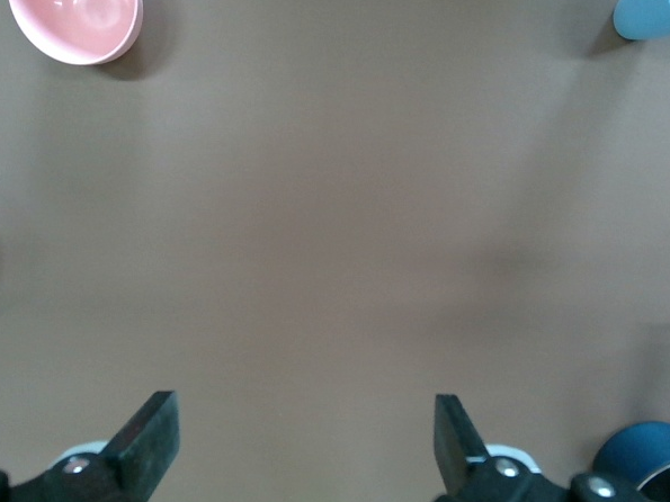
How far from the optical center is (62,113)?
535 millimetres

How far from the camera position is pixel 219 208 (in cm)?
55.6

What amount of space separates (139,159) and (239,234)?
0.156m

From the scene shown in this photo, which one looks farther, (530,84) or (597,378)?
(597,378)

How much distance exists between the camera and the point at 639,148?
0.531m

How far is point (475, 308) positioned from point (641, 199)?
0.820ft

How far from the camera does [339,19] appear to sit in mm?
506

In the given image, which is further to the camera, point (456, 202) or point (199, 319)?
point (199, 319)

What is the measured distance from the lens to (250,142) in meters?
0.538

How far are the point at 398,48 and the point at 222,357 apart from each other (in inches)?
18.06

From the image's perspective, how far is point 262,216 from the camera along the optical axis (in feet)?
1.828

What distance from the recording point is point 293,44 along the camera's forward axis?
513mm

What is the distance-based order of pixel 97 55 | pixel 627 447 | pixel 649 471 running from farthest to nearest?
pixel 627 447, pixel 649 471, pixel 97 55

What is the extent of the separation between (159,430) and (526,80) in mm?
543

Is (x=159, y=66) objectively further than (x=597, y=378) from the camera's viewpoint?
No

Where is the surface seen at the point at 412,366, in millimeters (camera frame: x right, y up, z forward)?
(107, -159, 600)

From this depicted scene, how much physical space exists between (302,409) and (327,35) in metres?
0.492

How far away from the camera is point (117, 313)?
59.2 centimetres

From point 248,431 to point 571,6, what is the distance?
68.9 centimetres

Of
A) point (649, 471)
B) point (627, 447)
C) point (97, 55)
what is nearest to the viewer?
point (97, 55)

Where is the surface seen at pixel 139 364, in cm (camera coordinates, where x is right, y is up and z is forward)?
(-27.3, -15.7, 60.8)

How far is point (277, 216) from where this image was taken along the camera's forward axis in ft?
1.827

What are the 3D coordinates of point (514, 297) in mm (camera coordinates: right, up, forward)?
(238, -62, 576)
